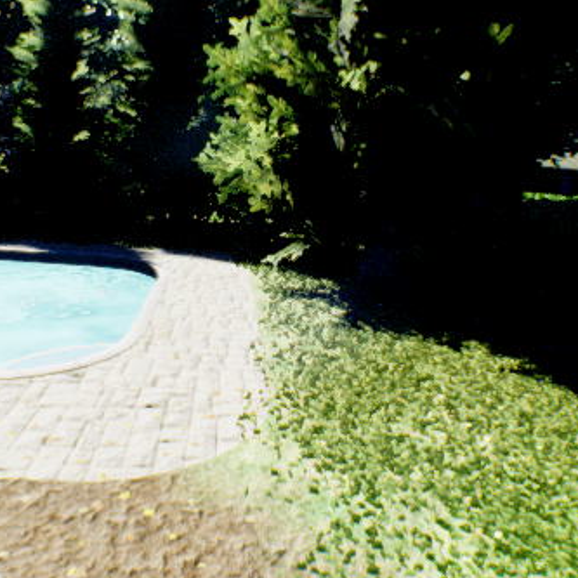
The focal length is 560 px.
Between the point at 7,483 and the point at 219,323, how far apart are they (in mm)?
6483

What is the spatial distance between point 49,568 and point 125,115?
21.8 metres

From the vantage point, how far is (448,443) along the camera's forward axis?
8.21 metres

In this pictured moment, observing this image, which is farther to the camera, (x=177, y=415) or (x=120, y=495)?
(x=177, y=415)

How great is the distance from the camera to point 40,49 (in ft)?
74.3

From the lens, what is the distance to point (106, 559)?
5.32 m

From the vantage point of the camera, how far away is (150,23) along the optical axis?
23.4 m

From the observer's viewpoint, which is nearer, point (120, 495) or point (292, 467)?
point (120, 495)

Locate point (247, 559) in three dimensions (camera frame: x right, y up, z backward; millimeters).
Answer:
(-426, -2500, -5565)

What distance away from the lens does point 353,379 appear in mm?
9943

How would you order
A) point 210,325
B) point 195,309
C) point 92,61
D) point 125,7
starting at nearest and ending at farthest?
point 210,325, point 195,309, point 125,7, point 92,61

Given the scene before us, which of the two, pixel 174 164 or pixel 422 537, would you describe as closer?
pixel 422 537

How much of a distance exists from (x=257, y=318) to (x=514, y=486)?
22.5ft

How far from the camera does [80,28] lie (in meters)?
24.1

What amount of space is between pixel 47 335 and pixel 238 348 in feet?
27.1

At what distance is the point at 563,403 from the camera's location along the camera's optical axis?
9.84m

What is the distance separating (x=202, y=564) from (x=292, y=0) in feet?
51.8

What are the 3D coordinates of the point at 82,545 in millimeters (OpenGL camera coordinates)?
(-1976, -2388, -5436)

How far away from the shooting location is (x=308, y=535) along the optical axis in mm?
6008

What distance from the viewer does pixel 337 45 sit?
590 inches

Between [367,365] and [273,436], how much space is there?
11.3 feet

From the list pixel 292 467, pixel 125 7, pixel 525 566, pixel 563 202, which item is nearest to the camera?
pixel 525 566

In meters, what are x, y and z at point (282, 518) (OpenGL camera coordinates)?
(-0.11, -2.37, -6.22)
